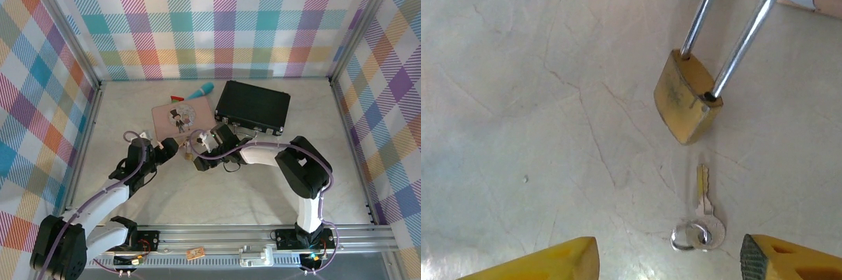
The gripper's remaining advance to be level with the padlock at x=687, y=101 is 0.040m.
You point straight at the padlock at x=687, y=101 after moving 0.006m to the right and 0.034m up.
The camera is separated from the thin grey key at x=704, y=207 by 0.126m.
To be in line with the thin grey key at x=704, y=207, the fingertips should slide 0.014m to the right.
